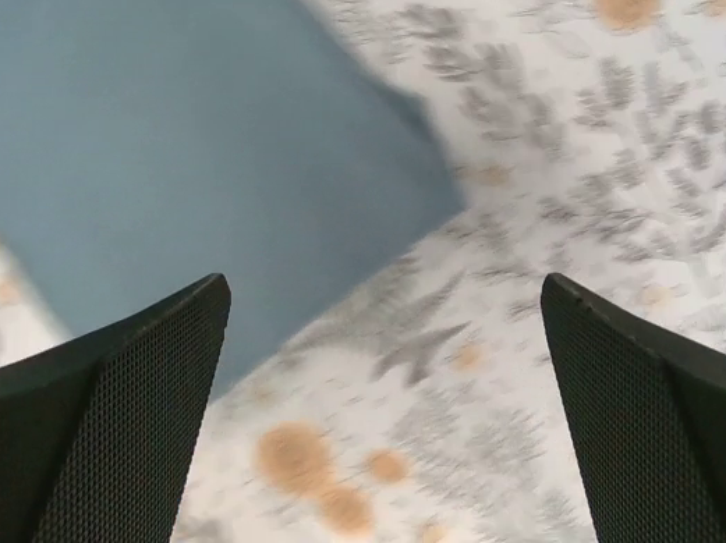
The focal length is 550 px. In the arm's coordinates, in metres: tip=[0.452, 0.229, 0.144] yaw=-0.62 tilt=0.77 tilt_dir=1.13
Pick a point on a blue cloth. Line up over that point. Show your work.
Blue cloth: at (158, 126)
Spot straight below the gripper: (432, 223)
Offset right in the picture ≈ -0.154 m
Offset up in the picture ≈ 0.050 m
Picture right, in the arm's axes = (cos(yaw), sin(yaw)) = (cos(-0.62), sin(-0.62)) = (0.814, -0.581)
Picture up, in the arm's axes = (-sin(yaw), cos(yaw)) = (0.581, 0.814)
Move = offset right × picture right + offset up × picture up = -0.154 × (0.814, -0.581) + 0.050 × (0.581, 0.814) = (-0.096, 0.130) m
Target = tip + move = (0.452, 0.229) + (-0.096, 0.130) = (0.356, 0.359) m
Length of the move = √((-0.096)² + 0.130²) = 0.162 m
Lined up already (within 0.02 m)? 0.162 ≥ 0.02, so no
